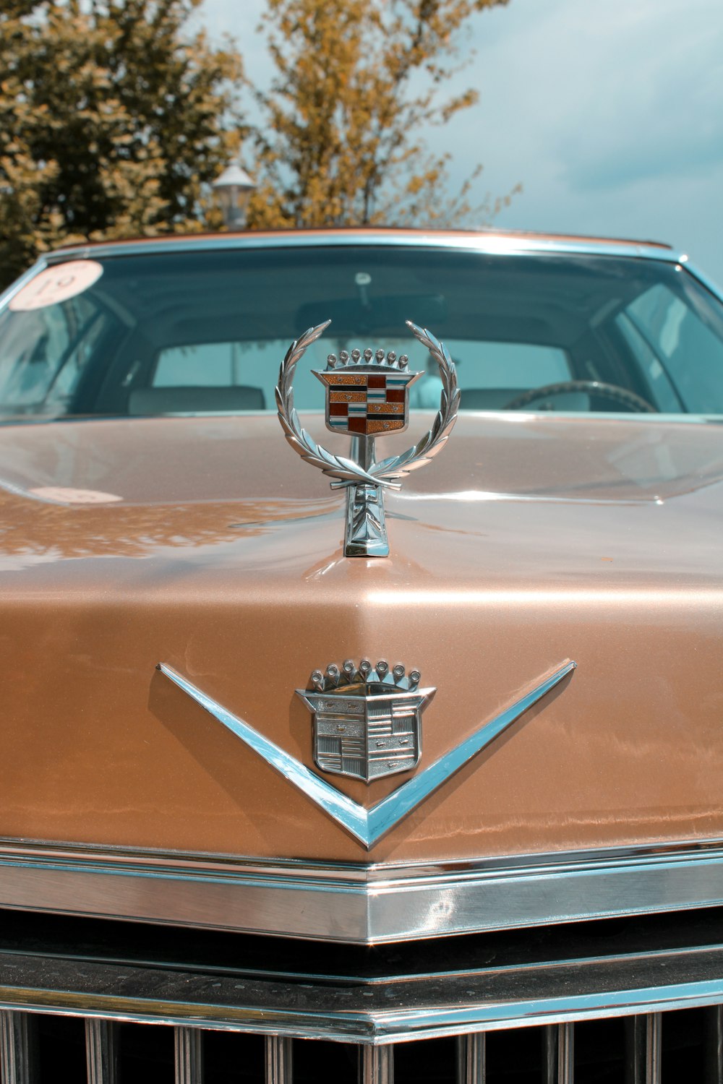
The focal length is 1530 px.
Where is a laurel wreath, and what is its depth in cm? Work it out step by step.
Location: (386, 465)
Edge pixels: (280, 420), (455, 418)
Span in the image = sqrt((455 - 280)^2 + (420 - 418)^2) = 175 px
Actual span ≈ 8.2 cm
Depth = focal length * actual span / span in the image = 1530 * 8.2 / 175 = 71.7 cm
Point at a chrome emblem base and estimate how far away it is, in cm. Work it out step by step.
Location: (366, 719)
Edge pixels: (296, 691), (421, 739)
Span in the image = sqrt((421 - 296)^2 + (739 - 691)^2) = 134 px
Actual span ≈ 6.0 cm
Depth = focal length * actual span / span in the image = 1530 * 6.0 / 134 = 68.5 cm
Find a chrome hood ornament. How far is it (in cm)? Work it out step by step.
Location: (367, 420)
Edge pixels: (363, 556), (367, 348)
Span in the image = sqrt((367 - 363)^2 + (556 - 348)^2) = 208 px
Actual span ≈ 9.8 cm
Depth = focal length * actual span / span in the image = 1530 * 9.8 / 208 = 72.1 cm
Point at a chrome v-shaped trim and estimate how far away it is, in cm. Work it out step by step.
Location: (401, 796)
Edge pixels: (170, 678), (573, 669)
Span in the image = sqrt((573 - 170)^2 + (678 - 669)^2) = 403 px
Actual span ≈ 18.1 cm
Depth = focal length * actual span / span in the image = 1530 * 18.1 / 403 = 68.7 cm
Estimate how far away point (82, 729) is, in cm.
70.7
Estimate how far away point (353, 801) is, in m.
0.689
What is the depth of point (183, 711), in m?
0.699
